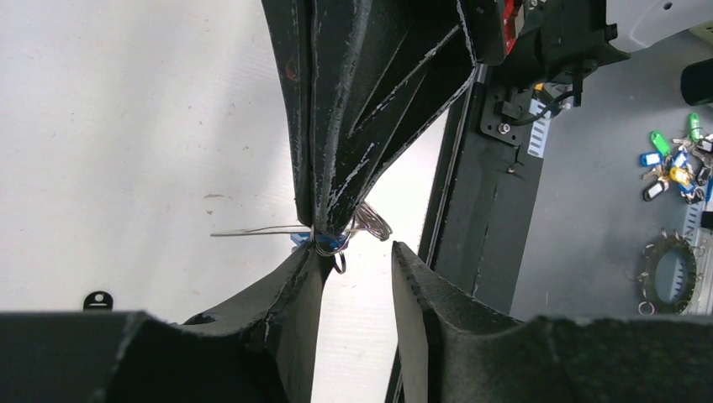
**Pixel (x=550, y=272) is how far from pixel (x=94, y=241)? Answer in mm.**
538

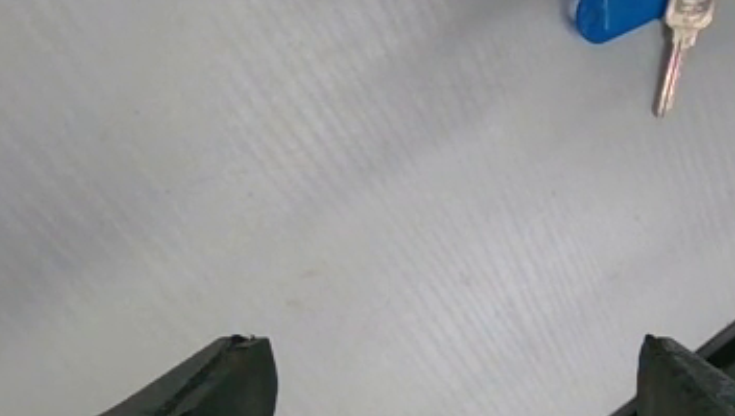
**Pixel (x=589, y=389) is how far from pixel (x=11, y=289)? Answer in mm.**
225

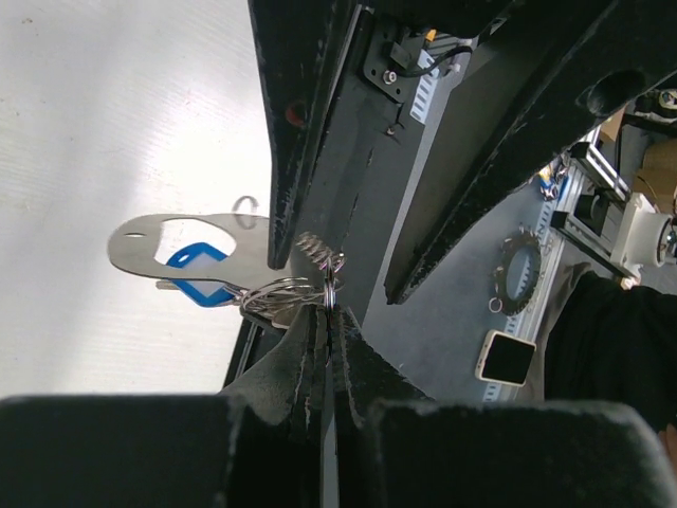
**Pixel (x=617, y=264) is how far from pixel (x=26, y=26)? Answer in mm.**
1036

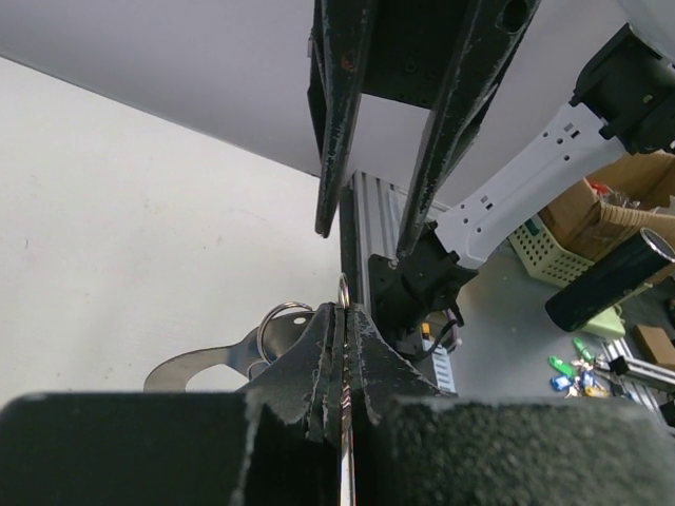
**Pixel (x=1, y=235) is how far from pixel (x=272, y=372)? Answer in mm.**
470

